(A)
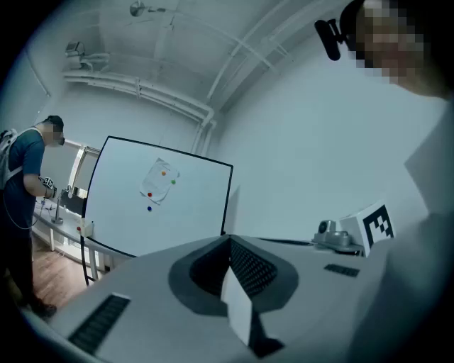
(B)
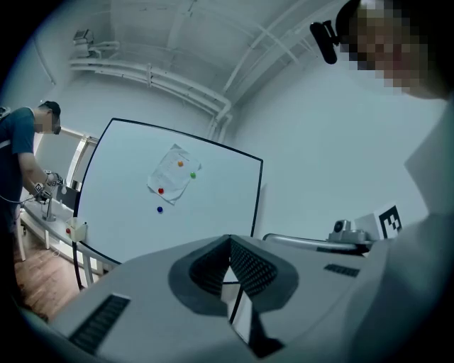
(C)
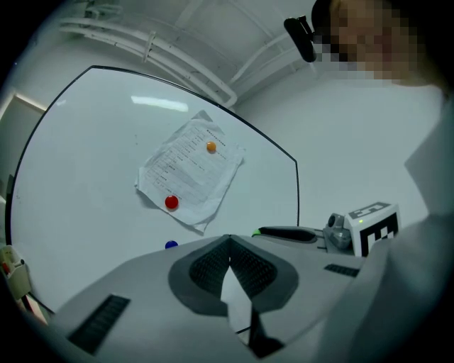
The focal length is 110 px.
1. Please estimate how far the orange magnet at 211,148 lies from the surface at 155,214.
226mm
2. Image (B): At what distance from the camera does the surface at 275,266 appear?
53mm
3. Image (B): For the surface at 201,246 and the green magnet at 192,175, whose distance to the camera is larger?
the green magnet at 192,175
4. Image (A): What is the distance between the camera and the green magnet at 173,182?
762mm
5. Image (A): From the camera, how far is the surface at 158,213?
683mm
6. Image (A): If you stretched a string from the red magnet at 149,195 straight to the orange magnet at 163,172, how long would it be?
205mm
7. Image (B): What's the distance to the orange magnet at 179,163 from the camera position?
587mm
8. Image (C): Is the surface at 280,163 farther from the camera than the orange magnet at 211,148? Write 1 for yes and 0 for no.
1
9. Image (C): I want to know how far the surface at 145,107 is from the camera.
223mm
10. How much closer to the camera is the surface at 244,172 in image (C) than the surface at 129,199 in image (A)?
264mm
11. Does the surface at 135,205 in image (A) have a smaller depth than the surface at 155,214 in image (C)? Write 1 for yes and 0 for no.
0
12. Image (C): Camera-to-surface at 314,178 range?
663mm
